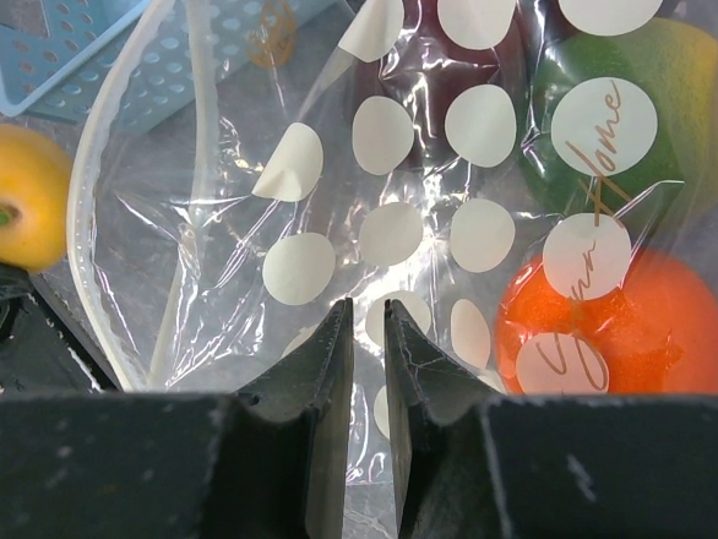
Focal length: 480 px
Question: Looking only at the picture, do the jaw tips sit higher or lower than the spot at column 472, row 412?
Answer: higher

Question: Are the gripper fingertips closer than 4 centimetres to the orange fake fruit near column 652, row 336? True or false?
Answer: false

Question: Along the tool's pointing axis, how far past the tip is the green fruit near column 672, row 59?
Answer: roughly 4.6 centimetres

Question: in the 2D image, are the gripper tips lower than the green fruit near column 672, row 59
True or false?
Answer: true

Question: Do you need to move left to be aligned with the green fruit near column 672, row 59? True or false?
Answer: false

